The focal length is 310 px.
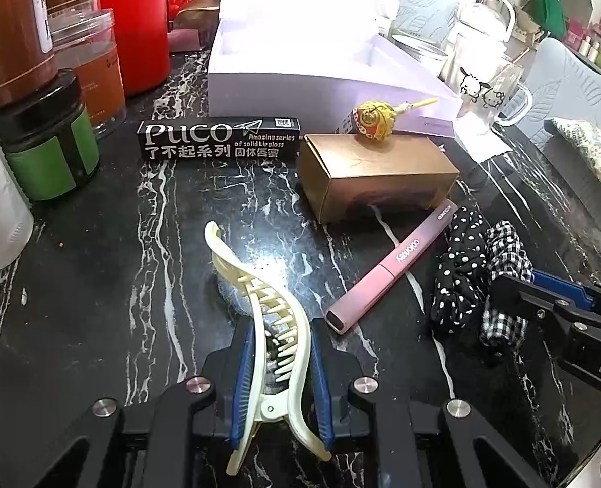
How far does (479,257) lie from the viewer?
0.158 m

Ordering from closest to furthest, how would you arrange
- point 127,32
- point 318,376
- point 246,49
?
point 318,376
point 127,32
point 246,49

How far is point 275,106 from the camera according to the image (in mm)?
216

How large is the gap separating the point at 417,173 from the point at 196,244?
0.450 feet

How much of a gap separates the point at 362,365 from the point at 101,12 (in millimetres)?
309

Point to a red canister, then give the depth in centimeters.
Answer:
[134, 21], 20.8 centimeters

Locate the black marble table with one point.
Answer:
(104,308)

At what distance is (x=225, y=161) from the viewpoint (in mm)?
215

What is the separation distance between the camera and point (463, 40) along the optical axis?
24.2 centimetres

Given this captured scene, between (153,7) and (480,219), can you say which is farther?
(153,7)

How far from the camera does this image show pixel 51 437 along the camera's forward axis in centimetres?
8.6

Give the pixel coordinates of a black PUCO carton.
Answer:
(219, 139)

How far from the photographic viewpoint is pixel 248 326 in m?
0.109

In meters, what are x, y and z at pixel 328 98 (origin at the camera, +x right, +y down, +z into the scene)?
(0.023, -0.111, 0.217)

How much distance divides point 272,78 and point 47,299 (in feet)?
0.671

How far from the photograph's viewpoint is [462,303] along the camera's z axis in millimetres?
144

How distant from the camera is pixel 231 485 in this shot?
96 millimetres

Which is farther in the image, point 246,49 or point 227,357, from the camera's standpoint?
point 246,49

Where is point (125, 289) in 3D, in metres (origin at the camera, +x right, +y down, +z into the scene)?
(-0.091, 0.024, 0.142)

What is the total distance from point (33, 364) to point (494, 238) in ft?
0.890
